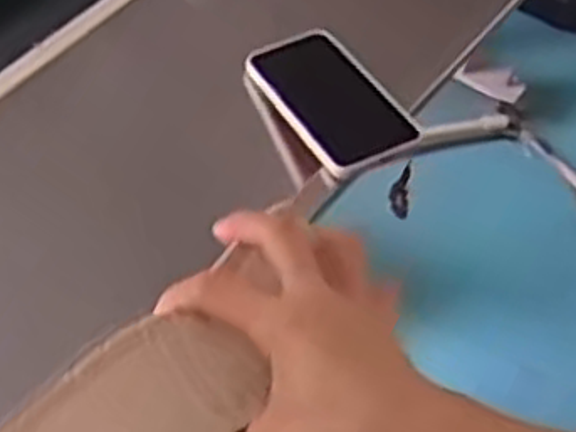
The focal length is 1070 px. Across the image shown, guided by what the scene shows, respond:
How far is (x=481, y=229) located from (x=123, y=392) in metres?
1.419

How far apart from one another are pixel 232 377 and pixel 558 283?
1.436 m

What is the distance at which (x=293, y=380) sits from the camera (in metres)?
0.485

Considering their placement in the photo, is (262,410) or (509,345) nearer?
(262,410)

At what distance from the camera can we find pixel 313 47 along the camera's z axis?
86.2cm

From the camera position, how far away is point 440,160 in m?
1.945

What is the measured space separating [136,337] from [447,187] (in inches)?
55.49

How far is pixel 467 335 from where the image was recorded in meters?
1.795

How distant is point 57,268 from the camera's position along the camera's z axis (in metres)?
1.378

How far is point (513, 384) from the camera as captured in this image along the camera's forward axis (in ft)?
5.937

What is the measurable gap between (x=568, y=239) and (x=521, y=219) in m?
0.090

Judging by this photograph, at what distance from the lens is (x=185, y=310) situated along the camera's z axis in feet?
1.734

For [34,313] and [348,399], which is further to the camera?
[34,313]

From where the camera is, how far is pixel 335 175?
76.0 centimetres

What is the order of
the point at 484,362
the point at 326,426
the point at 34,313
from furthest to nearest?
the point at 484,362 > the point at 34,313 > the point at 326,426

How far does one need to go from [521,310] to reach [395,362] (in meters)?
1.378

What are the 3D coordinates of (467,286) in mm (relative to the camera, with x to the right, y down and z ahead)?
(296, 115, 1818)

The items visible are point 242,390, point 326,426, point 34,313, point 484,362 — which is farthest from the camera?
point 484,362

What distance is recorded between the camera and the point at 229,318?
52.5 centimetres

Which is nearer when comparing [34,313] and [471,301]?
[34,313]

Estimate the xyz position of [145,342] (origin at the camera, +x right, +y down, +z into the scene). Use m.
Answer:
(-0.069, 0.061, 0.522)

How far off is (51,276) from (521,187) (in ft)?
3.065

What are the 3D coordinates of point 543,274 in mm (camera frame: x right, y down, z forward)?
(434, 98, 1879)
